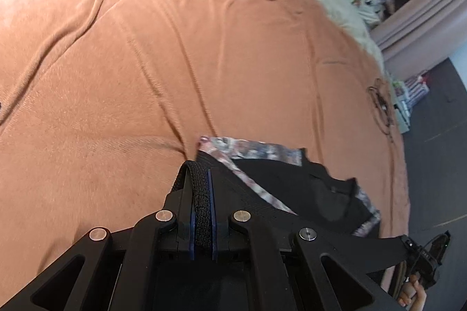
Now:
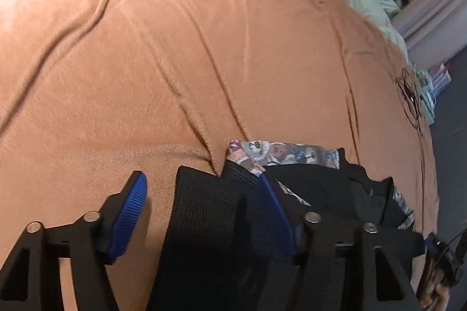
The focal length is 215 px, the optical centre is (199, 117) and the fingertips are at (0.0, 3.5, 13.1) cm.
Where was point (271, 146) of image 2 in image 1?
[236, 142]
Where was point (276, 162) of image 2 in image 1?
[241, 156]
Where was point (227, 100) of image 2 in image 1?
[200, 100]
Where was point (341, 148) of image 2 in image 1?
[303, 148]
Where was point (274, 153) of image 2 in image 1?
[239, 148]
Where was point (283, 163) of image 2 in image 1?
[247, 157]
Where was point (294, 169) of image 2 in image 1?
[256, 163]
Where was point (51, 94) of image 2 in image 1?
[49, 89]
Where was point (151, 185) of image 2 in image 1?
[134, 170]
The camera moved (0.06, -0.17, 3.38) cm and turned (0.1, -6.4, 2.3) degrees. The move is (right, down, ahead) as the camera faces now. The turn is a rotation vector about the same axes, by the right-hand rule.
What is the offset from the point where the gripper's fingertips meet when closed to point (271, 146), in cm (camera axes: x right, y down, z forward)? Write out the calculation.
Same point in image 1: (236, 142)
Lens distortion: small
Corrected for the turn = (236, 142) rotated by (-0.1, 6.4, -2.3) degrees = (262, 141)
Parallax in x = 262 - 271 = -9 px, too small to triangulate
Estimated depth ≈ 19.0 cm
Right of the camera ≈ 6.7 cm
Down from the camera ≈ 2.8 cm
Offset = (right, down, depth) - fingertips = (6.7, 2.8, 19.0) - (0.0, 3.5, 13.1) = (6.7, -0.7, 5.9) cm
Between the fingers? no
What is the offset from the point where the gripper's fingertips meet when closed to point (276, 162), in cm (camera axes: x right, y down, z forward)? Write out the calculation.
Same point in image 1: (241, 156)
Lens distortion: small
Corrected for the turn = (241, 156) rotated by (-0.1, 6.4, -2.3) degrees = (268, 155)
Parallax in x = 268 - 276 = -8 px, too small to triangulate
Estimated depth ≈ 18.2 cm
Right of the camera ≈ 7.0 cm
Down from the camera ≈ 4.1 cm
Offset = (right, down, depth) - fingertips = (7.0, 4.1, 18.2) - (0.0, 3.5, 13.1) = (7.0, 0.6, 5.1) cm
Between the fingers? no
